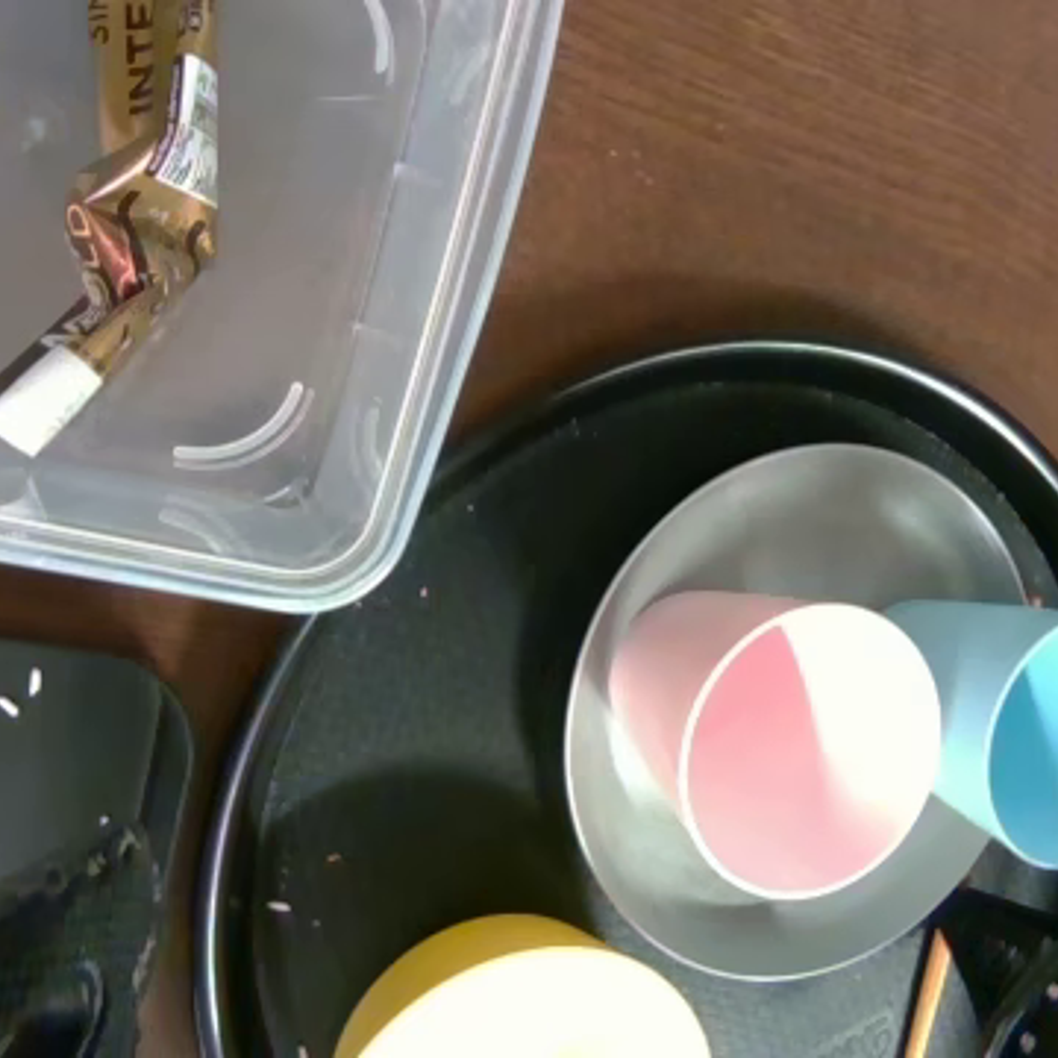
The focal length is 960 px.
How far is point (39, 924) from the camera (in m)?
0.077
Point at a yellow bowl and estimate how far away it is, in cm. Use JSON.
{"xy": [515, 988], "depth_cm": 26.5}
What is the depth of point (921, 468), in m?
0.338
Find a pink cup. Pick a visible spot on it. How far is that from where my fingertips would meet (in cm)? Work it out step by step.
Where the fingertips would meet: at (621, 868), depth ≈ 9.5 cm
Pink cup: at (777, 706), depth ≈ 25.8 cm
Ahead = object depth − fingertip depth = 25.8 − 9.5 = 16.3 cm
Right of the fingertips ≈ 4.0 cm
Down from the fingertips ≈ 1.4 cm
Distance = √(ahead² + right² + down²) = √(16.3² + 4.0² + 1.4²) = 16.8 cm
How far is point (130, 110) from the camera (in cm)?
23.4
